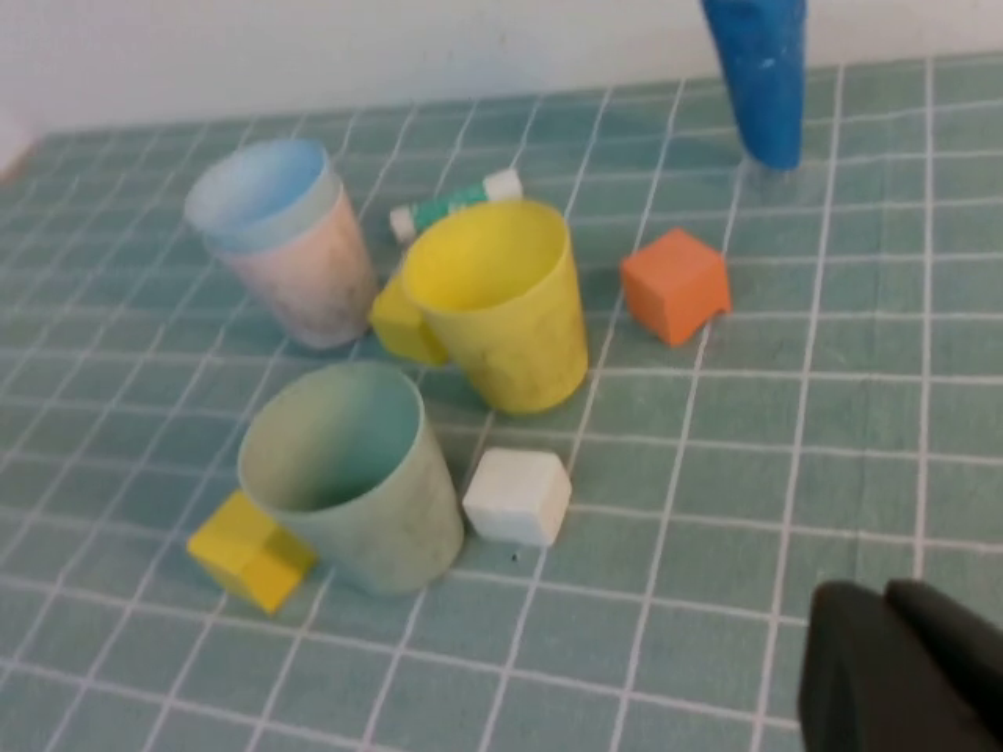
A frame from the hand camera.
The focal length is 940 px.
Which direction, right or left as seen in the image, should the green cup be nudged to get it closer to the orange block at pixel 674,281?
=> right
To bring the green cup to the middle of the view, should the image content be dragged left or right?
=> right
